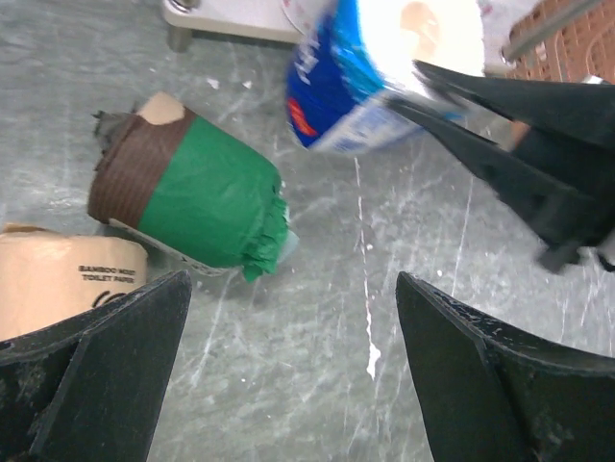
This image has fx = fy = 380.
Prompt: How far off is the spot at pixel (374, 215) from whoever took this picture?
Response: The spot at pixel (374, 215) sits about 47cm away.

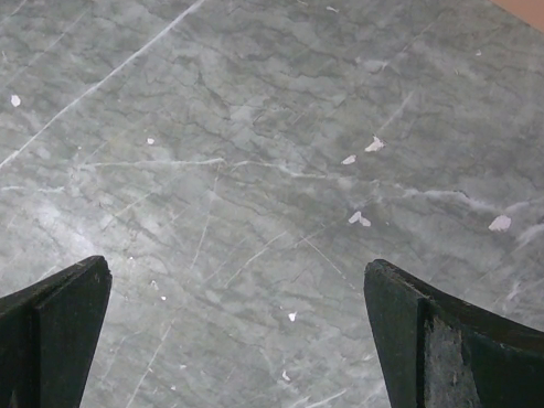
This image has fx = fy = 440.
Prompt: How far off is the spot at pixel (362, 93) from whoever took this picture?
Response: The spot at pixel (362, 93) sits about 24cm away.

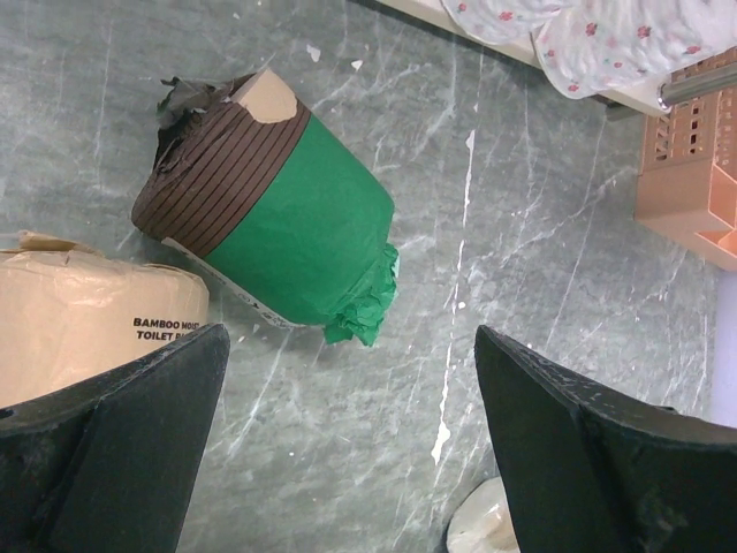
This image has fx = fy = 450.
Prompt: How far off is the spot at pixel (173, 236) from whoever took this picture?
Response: The spot at pixel (173, 236) sits about 24cm away.

